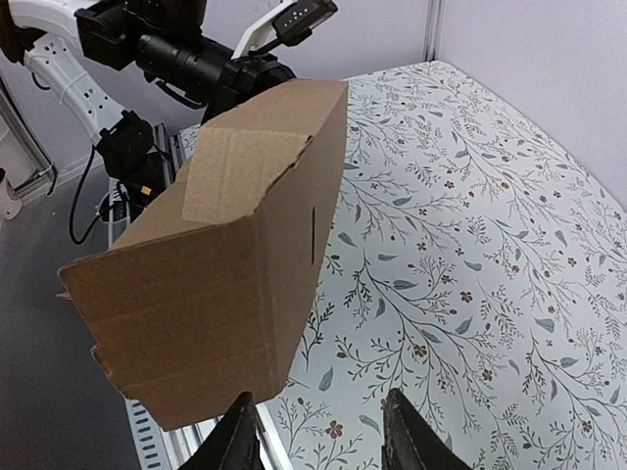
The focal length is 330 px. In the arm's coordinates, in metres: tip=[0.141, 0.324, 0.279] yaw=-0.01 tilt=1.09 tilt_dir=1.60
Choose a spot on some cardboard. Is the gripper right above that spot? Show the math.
Cardboard: pixel (194, 305)
Going straight down, the gripper lands at: (337, 438)
Gap right in the picture ≈ -0.029 m
Gap up in the picture ≈ 0.019 m
Picture right, in the arm's axes = (cos(yaw), sin(yaw)) = (cos(-0.01), sin(-0.01)) = (1.000, -0.010)
Picture up, in the arm's axes = (-sin(yaw), cos(yaw)) = (0.010, 1.000)
Move = gap right × picture right + gap up × picture up = -0.029 × (1.000, -0.010) + 0.019 × (0.010, 1.000) = (-0.029, 0.019) m
Target = tip + move = (0.141, 0.324) + (-0.029, 0.019) = (0.112, 0.343) m
Length of the move = √((-0.029)² + 0.019²) = 0.035 m
Lined up (within 0.02 m)? 0.035 ≥ 0.02, so no
